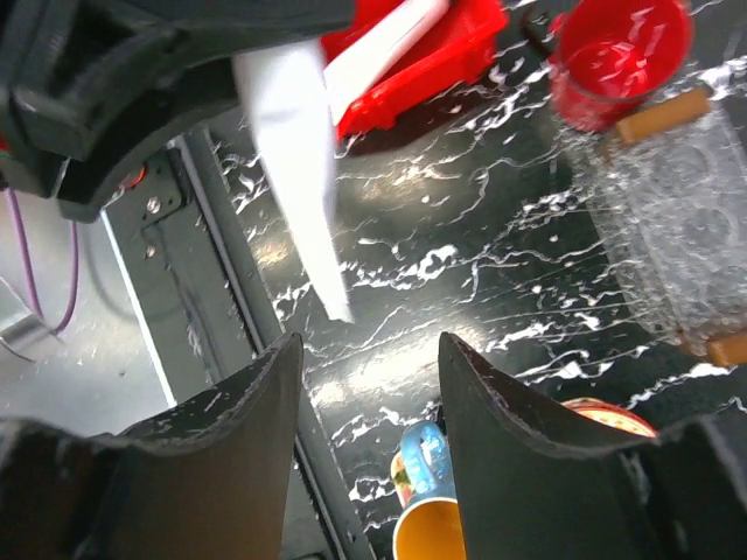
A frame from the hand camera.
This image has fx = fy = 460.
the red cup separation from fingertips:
15 in.
